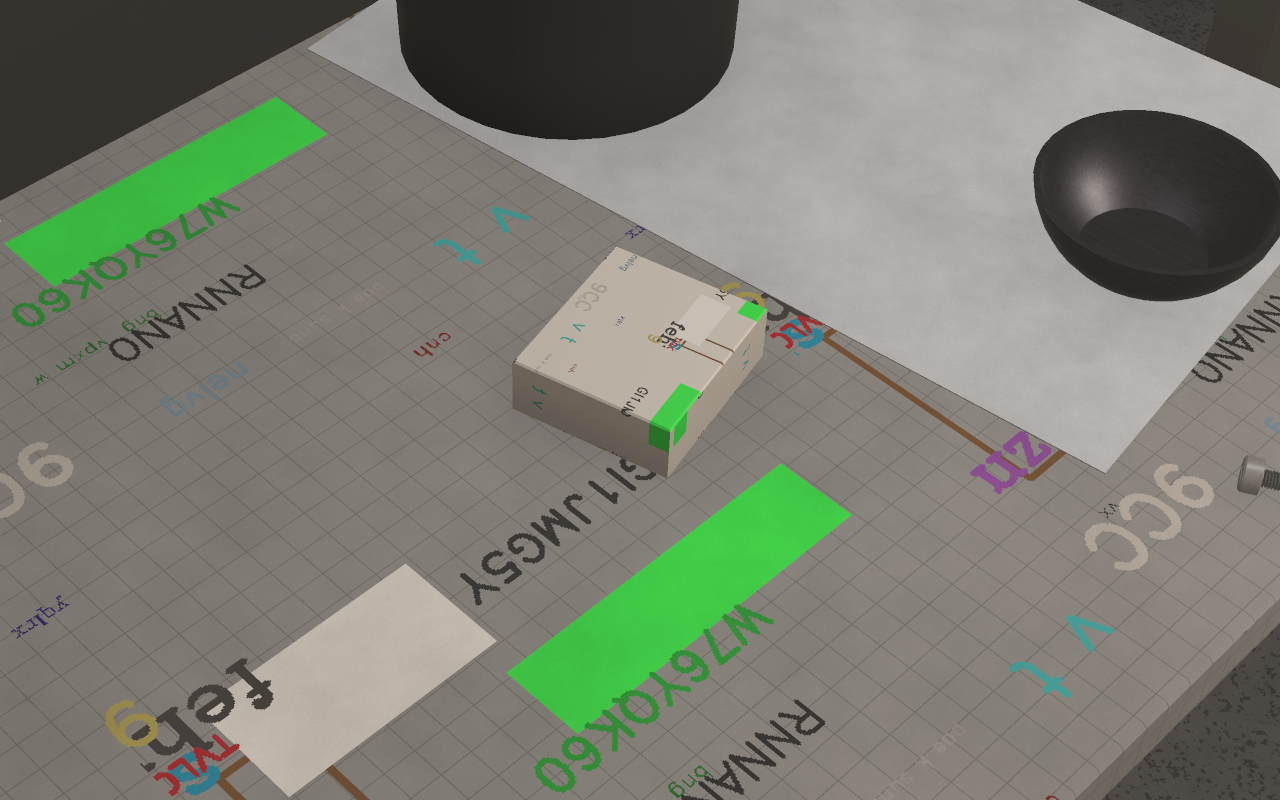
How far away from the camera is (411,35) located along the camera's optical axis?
3.373 feet

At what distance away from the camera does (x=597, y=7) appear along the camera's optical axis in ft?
3.162

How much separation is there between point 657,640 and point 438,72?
0.332m

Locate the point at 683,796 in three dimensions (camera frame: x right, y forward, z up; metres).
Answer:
(0.015, 0.771, -0.140)

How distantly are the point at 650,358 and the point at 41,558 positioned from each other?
0.821ft

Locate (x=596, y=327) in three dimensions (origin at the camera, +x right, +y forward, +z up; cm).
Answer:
(-1.8, 89.3, 3.0)

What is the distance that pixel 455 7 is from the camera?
3.222 feet

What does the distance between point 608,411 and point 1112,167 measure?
0.924ft

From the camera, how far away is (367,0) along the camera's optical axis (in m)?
1.494

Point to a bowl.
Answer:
(1156,203)

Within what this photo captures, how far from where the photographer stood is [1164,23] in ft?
8.290

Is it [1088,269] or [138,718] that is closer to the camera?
[138,718]

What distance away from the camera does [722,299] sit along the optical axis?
35.70 inches

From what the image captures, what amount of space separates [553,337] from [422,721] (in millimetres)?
178

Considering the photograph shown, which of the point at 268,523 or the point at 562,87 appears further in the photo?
the point at 562,87

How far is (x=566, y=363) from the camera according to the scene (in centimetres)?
87.8

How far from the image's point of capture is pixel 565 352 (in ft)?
2.893

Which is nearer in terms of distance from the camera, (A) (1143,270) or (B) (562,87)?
(A) (1143,270)
